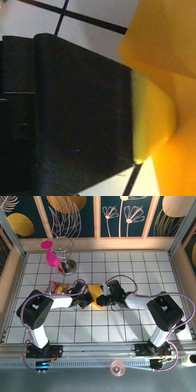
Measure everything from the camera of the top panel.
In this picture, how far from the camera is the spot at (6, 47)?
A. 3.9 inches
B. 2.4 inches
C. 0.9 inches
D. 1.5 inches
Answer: A. 3.9 inches
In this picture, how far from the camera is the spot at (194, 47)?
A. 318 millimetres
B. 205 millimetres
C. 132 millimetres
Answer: C. 132 millimetres
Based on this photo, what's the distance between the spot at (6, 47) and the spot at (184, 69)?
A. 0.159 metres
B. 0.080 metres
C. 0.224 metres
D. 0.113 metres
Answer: B. 0.080 metres
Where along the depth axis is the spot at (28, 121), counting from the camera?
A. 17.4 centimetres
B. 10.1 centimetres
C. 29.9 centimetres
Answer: B. 10.1 centimetres
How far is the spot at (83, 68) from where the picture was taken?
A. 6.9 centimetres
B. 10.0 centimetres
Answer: B. 10.0 centimetres
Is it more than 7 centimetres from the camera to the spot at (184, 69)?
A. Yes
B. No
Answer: A. Yes
